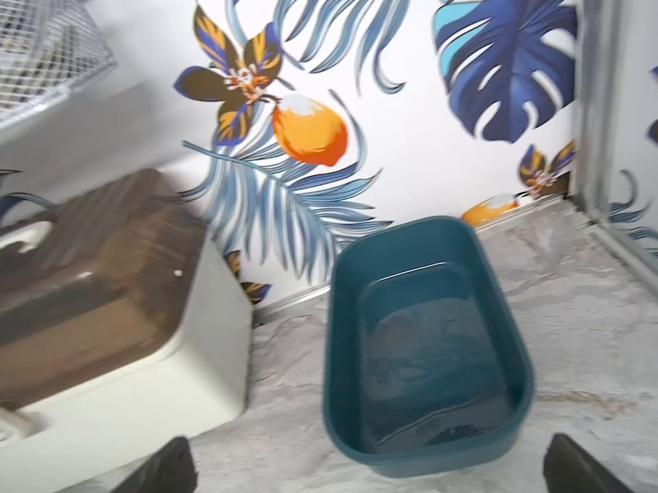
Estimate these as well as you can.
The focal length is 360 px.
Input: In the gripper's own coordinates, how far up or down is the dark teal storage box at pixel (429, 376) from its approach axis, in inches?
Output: 6.8 inches down.
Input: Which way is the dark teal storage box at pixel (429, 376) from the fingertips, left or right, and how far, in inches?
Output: 2.1 inches to the right.
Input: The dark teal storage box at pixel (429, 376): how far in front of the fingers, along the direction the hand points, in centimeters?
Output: 20.4 centimeters.
